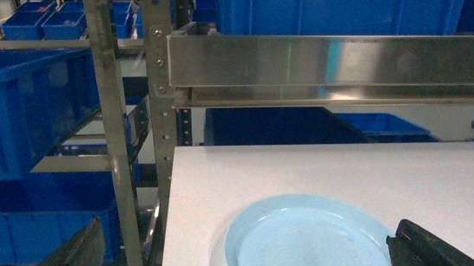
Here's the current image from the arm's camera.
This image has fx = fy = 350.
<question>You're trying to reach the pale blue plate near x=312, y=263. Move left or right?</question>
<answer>right</answer>
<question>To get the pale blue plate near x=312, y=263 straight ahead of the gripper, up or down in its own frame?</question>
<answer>down</answer>
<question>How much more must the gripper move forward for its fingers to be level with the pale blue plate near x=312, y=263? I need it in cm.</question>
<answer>around 17.5 cm</answer>
